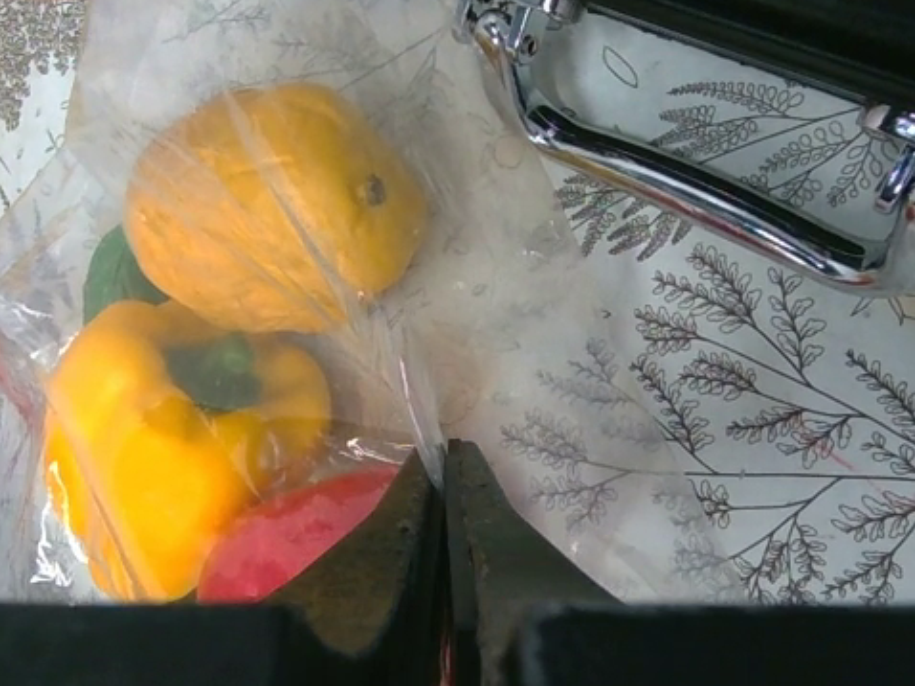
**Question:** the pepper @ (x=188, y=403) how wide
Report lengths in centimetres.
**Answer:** I'd put it at 6.1 cm.

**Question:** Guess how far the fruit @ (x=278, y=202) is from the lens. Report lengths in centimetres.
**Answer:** Depth: 17.4 cm.

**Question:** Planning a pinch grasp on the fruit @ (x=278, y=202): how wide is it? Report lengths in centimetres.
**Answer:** That'd be about 5.9 cm.

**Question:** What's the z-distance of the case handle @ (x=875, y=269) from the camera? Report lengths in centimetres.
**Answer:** About 15.8 cm.

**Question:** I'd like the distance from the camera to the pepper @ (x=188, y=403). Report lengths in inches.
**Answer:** About 7.0 in from the camera.

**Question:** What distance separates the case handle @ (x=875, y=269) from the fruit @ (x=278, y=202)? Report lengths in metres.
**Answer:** Roughly 0.120 m in a straight line.

